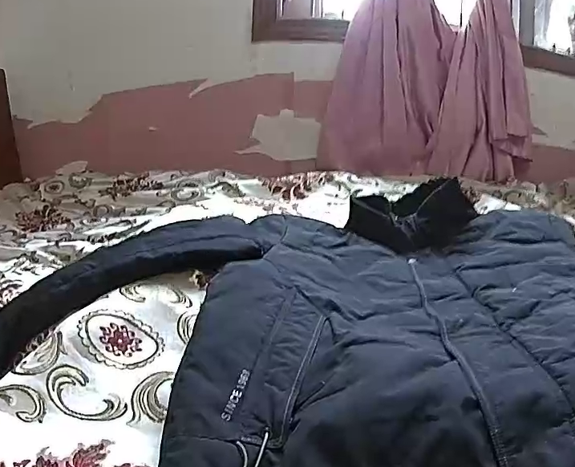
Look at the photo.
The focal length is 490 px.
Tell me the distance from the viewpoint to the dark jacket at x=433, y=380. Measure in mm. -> 323 millimeters
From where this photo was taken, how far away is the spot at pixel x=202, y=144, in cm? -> 162 centimeters
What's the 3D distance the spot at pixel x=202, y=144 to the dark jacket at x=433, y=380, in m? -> 1.41 meters
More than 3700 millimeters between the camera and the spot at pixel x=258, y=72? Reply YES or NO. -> NO
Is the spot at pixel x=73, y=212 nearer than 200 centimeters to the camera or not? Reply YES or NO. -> YES
